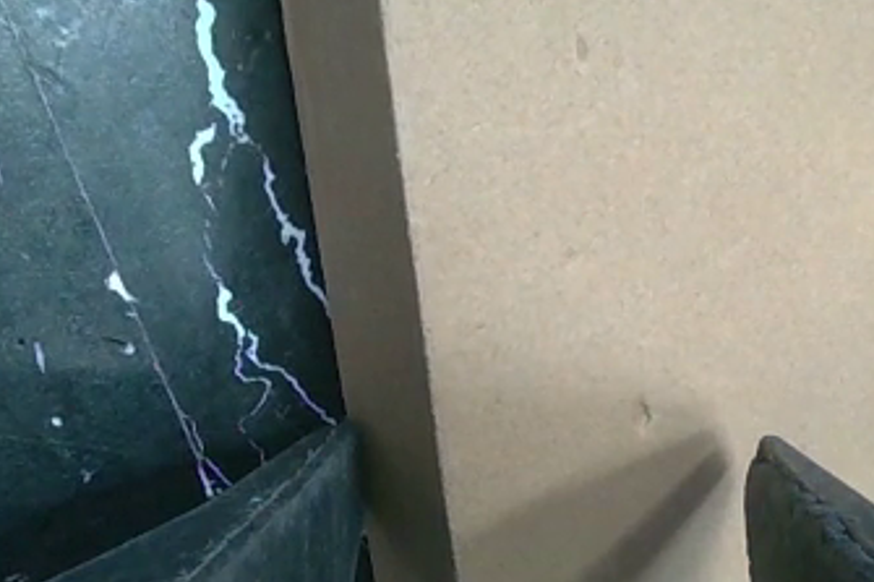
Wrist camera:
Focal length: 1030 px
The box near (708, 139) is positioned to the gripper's right.
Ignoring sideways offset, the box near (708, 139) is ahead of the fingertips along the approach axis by 3.0 centimetres.
